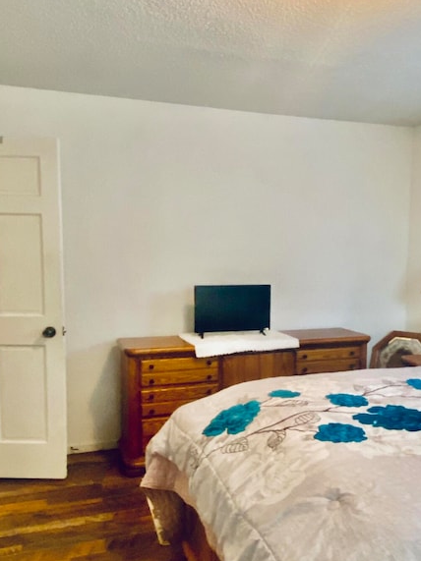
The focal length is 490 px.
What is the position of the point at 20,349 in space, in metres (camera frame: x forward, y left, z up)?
(3.10, 1.16, -0.43)

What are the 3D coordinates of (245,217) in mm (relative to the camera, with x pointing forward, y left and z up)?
(3754, -269, 475)

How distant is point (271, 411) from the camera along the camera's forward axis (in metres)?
1.81

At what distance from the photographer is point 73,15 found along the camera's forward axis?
223 cm

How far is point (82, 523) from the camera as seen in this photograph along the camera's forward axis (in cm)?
261

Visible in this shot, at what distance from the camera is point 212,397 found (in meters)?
2.14

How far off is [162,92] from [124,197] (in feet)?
2.44

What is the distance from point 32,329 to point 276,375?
1603mm

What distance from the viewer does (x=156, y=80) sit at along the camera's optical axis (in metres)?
3.07

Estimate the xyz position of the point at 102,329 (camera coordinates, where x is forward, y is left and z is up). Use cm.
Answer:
(352, 75, -35)

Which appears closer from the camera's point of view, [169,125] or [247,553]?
[247,553]

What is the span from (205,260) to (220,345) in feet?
2.42

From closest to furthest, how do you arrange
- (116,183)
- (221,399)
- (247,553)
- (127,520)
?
(247,553) → (221,399) → (127,520) → (116,183)

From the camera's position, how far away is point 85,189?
11.3 ft

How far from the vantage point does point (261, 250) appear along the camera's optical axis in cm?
380

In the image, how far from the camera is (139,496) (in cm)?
289

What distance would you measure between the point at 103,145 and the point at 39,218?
750 mm

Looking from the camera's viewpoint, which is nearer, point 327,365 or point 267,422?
point 267,422

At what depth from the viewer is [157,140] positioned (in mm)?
3559

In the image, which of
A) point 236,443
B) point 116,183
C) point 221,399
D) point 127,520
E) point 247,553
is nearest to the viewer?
point 247,553

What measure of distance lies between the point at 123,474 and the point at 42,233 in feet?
5.26

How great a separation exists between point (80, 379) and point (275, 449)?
2.28 meters

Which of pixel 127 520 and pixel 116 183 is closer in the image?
pixel 127 520
